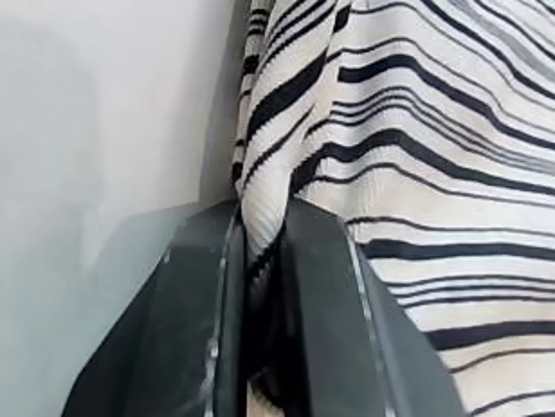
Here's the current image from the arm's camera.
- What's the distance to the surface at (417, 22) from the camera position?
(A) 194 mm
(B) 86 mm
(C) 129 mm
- (C)
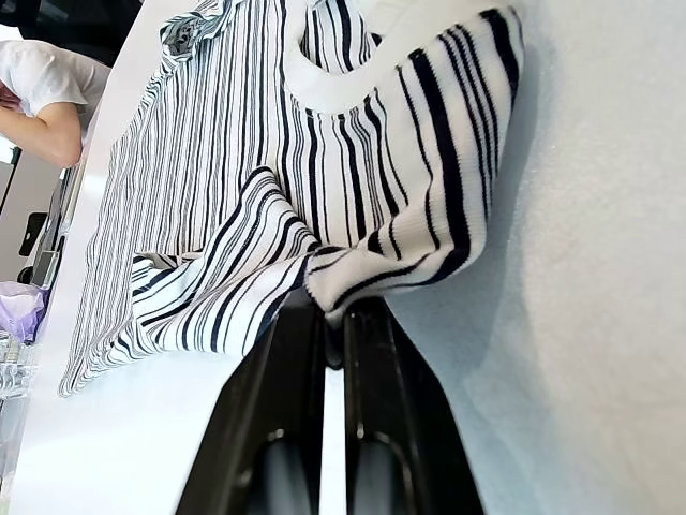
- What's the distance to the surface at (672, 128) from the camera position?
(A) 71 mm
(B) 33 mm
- (A)
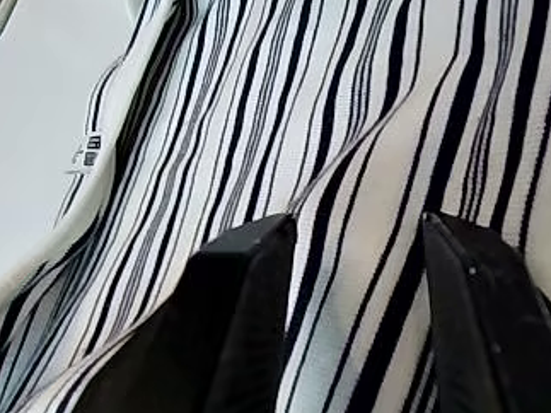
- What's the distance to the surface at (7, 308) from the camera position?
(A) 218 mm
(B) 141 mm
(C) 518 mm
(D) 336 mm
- (A)
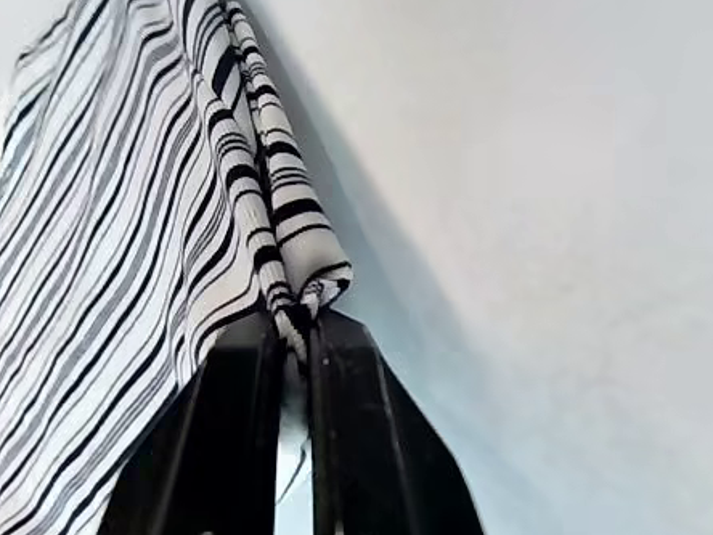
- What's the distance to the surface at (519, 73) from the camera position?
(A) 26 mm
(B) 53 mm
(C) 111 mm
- (C)
